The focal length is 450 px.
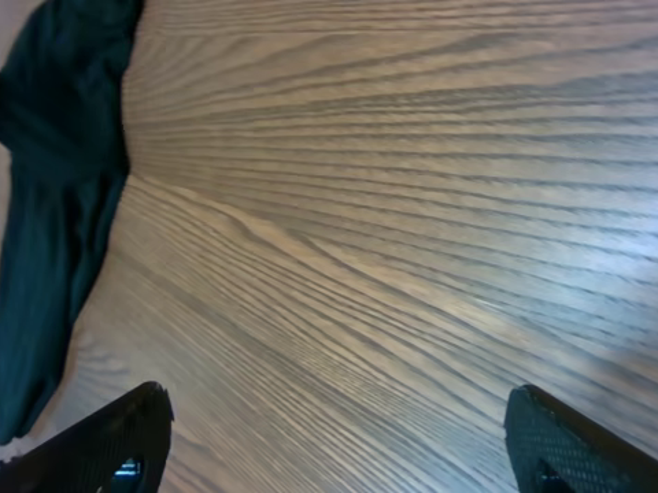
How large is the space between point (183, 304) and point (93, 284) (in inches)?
6.03

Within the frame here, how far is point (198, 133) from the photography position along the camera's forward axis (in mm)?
344

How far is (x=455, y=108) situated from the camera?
0.692ft

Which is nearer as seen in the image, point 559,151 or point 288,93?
point 559,151

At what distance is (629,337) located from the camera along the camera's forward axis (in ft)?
0.525

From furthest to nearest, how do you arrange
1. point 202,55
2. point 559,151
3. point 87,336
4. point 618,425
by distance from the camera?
point 87,336 > point 202,55 > point 559,151 > point 618,425

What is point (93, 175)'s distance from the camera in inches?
16.74

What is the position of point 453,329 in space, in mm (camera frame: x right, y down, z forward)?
(57, 38, 203)

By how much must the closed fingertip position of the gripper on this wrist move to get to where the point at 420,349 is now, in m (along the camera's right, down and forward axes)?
(0.042, 0.015, 0.118)

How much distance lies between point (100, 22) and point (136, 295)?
27.1cm

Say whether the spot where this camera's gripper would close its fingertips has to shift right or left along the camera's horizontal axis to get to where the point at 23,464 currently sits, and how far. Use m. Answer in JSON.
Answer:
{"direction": "left", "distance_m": 0.043}

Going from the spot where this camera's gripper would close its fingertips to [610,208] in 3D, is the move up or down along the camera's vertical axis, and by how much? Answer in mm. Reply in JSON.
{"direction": "up", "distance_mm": 49}

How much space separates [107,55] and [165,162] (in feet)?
0.501

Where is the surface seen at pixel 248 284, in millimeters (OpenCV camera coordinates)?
(-53, 25, 294)

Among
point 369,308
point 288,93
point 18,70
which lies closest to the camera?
point 369,308

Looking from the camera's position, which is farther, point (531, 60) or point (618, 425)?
point (531, 60)

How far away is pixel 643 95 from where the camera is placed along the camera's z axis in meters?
0.163

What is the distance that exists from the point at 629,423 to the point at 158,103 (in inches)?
15.49

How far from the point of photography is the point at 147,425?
85 millimetres

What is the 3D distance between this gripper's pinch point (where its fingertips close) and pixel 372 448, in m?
0.149

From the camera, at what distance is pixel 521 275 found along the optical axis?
0.610 feet

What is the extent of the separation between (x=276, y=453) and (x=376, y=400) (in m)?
0.083

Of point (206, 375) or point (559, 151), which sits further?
point (206, 375)

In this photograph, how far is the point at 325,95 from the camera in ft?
0.868

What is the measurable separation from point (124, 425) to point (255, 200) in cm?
22.9

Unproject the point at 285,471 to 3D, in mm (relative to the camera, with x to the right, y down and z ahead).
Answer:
(-25, 132, 261)

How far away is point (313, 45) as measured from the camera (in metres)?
0.275
